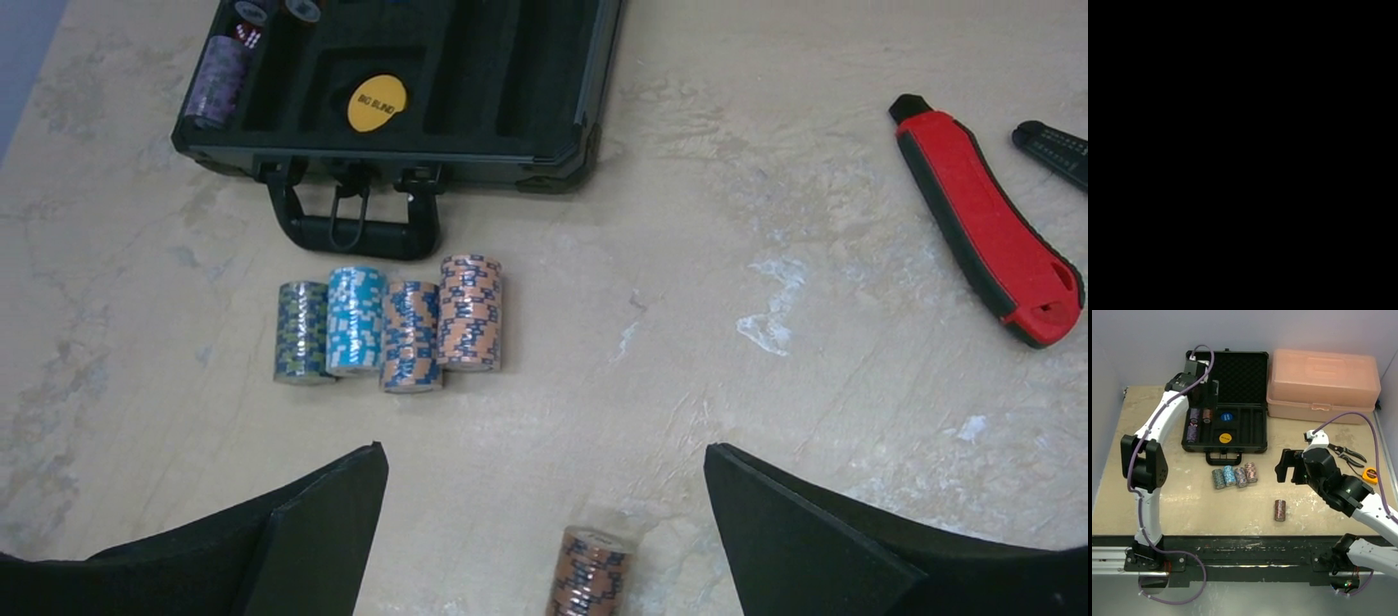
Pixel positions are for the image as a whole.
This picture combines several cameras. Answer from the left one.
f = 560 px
How far is the red utility knife near (x=988, y=218) displaced sideways from the gripper fingers?
Options: right: 234 millimetres | left: 234 millimetres
Answer: right: 234 millimetres
From the tips of the fingers, how far forward along the approach axis is the red utility knife near (x=988, y=218)?
Options: 329 millimetres | 163 millimetres
Answer: 163 millimetres
